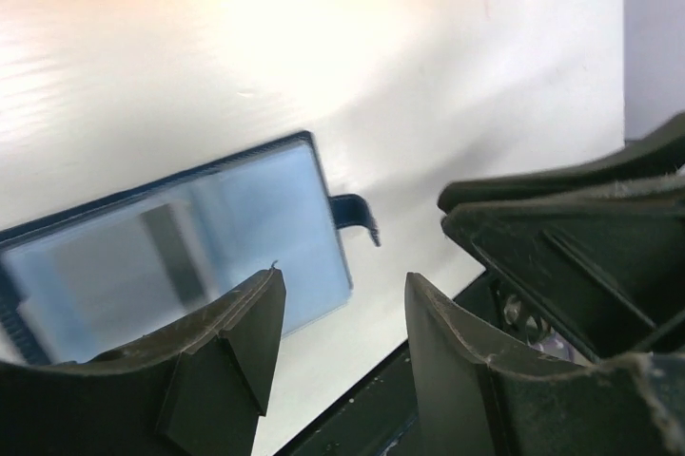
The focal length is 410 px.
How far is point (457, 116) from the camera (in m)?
0.317
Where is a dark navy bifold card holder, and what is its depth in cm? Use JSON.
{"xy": [90, 275], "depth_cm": 16.6}
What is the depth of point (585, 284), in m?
0.152
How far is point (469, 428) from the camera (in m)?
0.062
